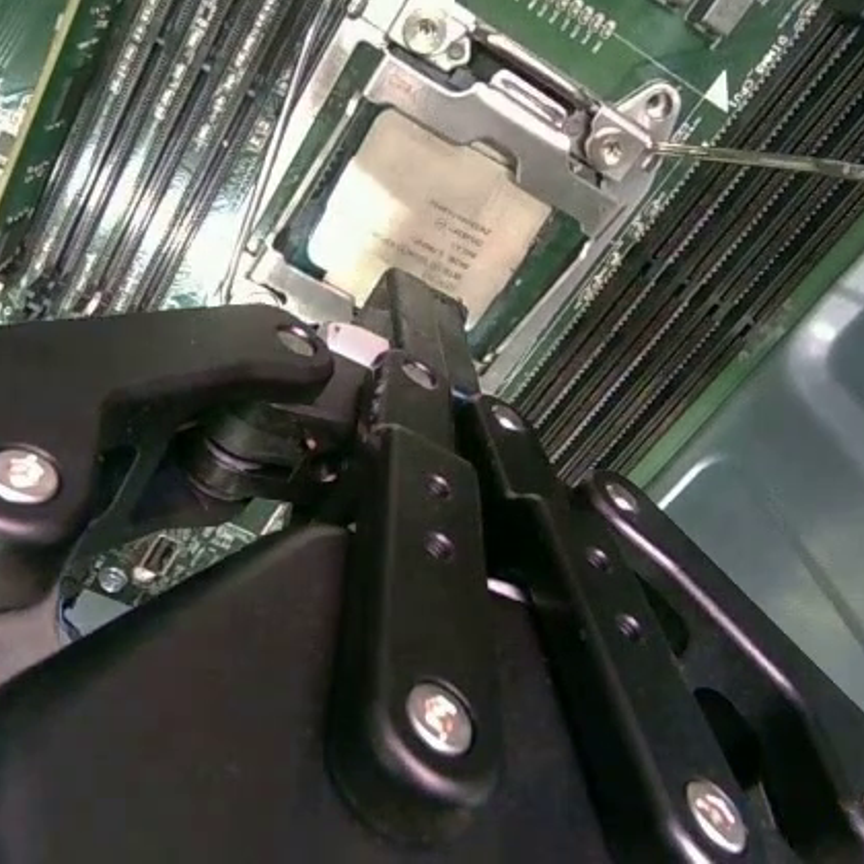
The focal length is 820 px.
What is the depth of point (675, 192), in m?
0.18
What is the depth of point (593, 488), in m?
0.12
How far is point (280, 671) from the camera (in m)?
0.07
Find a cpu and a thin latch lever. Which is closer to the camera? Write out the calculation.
Cpu: pixel (410, 217), depth ≈ 17.9 cm
Thin latch lever: pixel (817, 163), depth ≈ 13.6 cm
Compare the depths: 13.6 < 17.9
Closer to the camera: thin latch lever
